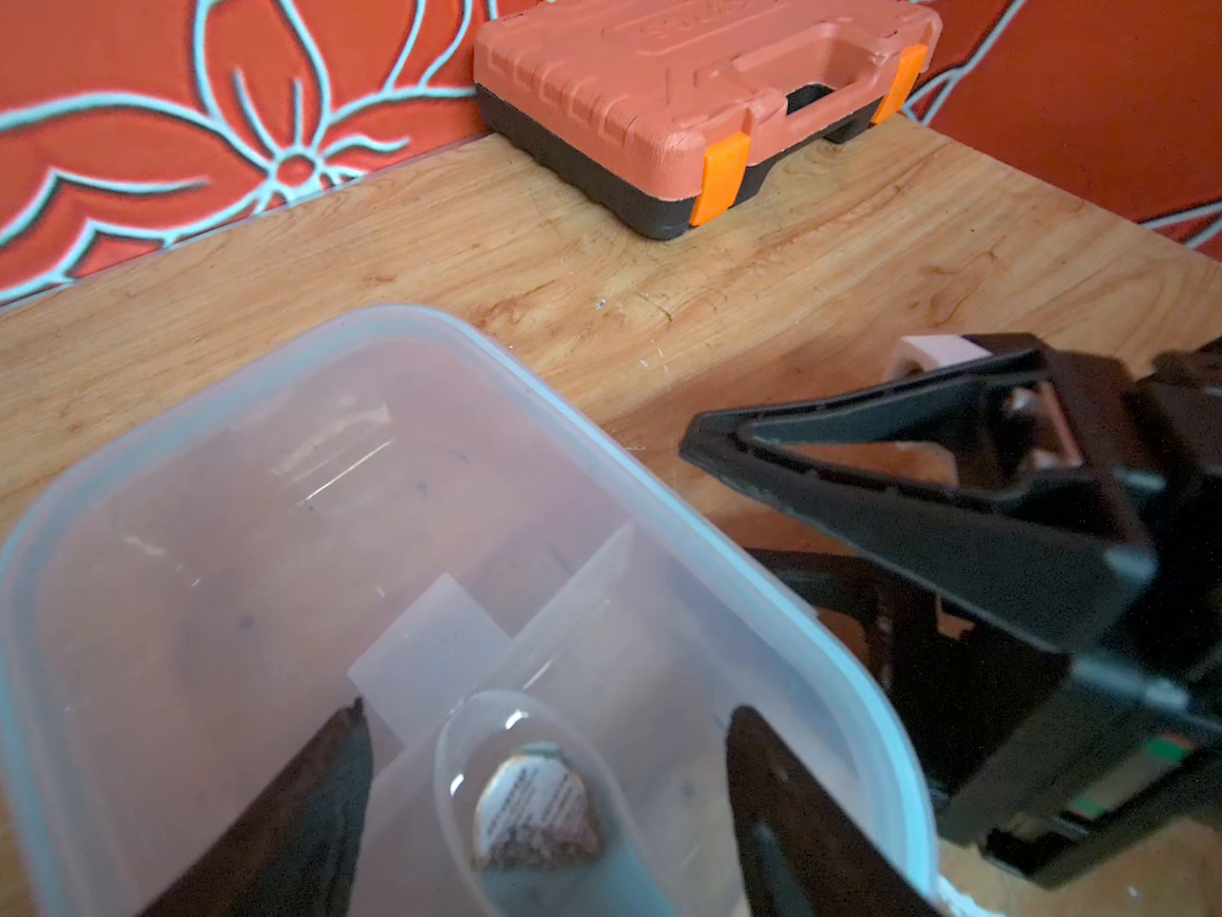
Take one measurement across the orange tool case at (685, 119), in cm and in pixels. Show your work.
Physical span ≈ 27.5 cm
Edge pixels: (484, 119), (885, 119)
Span in the image = 885 − 484 = 401 px
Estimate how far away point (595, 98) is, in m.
0.277
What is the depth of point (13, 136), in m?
0.253
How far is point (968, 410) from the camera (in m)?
0.134
